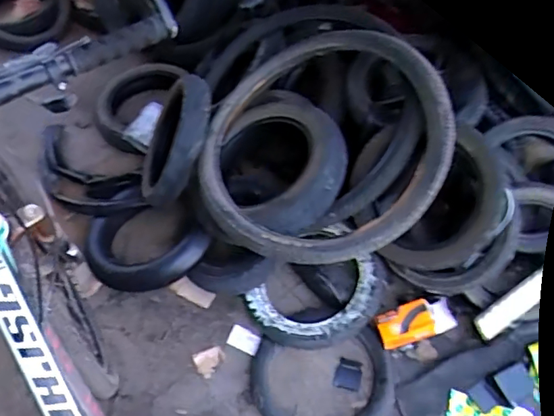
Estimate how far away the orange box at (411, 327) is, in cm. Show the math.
Endpoints: (379, 334), (449, 309)
Actual size ≈ 18.4 cm
Size in the image = sqrt((449 - 379)^2 + (334 - 309)^2) = 74 px
Focal length ≈ 520 px
Depth = focal length * actual size / size in the image = 520 * 18.4 / 74 = 129.3 cm
